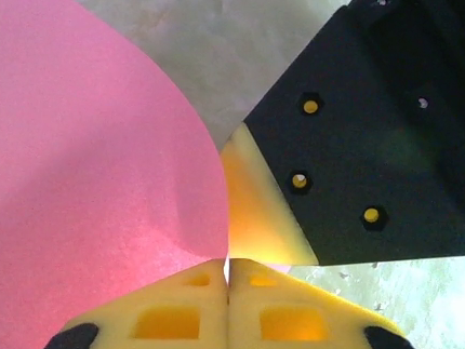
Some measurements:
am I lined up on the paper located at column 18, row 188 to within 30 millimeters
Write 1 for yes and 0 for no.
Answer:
0
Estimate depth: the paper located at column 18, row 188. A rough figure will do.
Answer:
132 millimeters.
